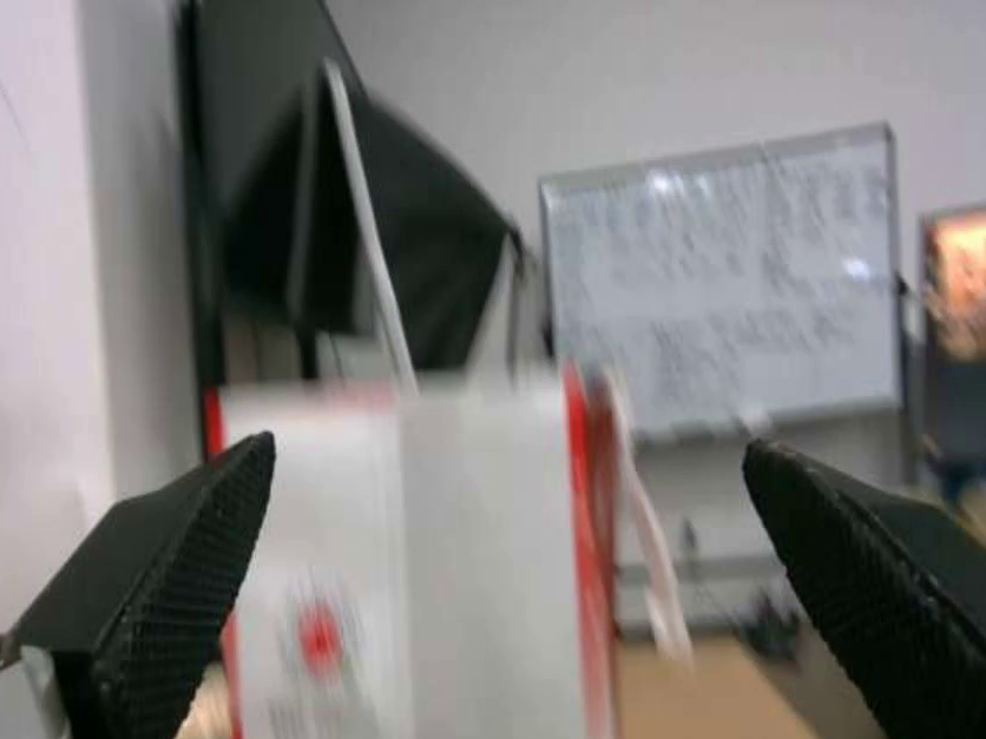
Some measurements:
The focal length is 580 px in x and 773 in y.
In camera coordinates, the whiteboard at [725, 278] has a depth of 95.5in.
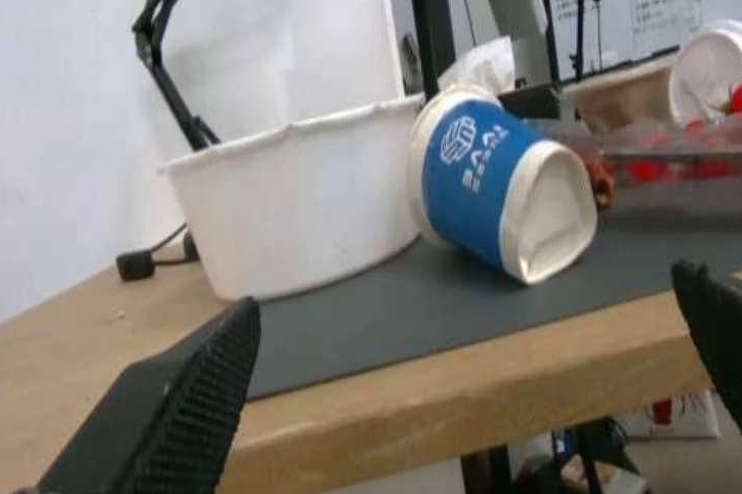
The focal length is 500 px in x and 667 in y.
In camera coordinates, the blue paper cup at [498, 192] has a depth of 10.7in.
